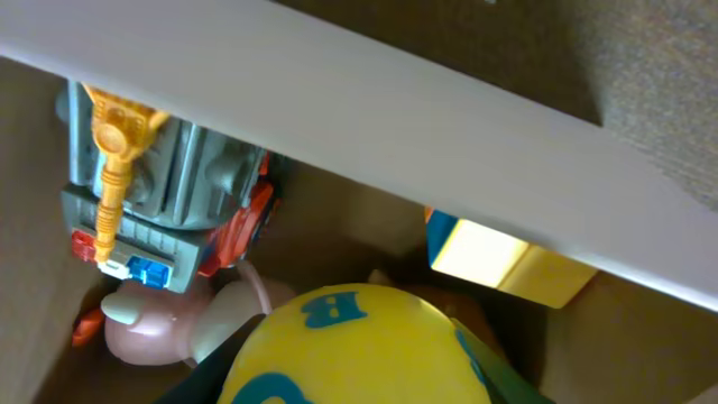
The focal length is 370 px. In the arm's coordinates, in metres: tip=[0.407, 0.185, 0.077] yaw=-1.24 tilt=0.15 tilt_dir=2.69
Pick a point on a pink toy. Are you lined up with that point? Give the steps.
Pink toy: pixel (168, 327)
Where the gripper would land: (375, 186)
Offset right in the image ≈ -0.089 m
Offset up in the image ≈ -0.053 m
Image right, in the arm's axes = (cos(yaw), sin(yaw)) = (cos(-1.24), sin(-1.24)) = (0.325, -0.946)
Image up, in the arm's axes = (-sin(yaw), cos(yaw)) = (0.946, 0.325)
Move = offset right × image right + offset up × image up = -0.089 × (0.325, -0.946) + (-0.053) × (0.946, 0.325) = (-0.079, 0.067) m
Target = tip + move = (0.407, 0.185) + (-0.079, 0.067) = (0.328, 0.252) m
Length of the move = √((-0.079)² + 0.067²) = 0.104 m
Lined up (within 0.02 m)? 0.104 ≥ 0.02, so no
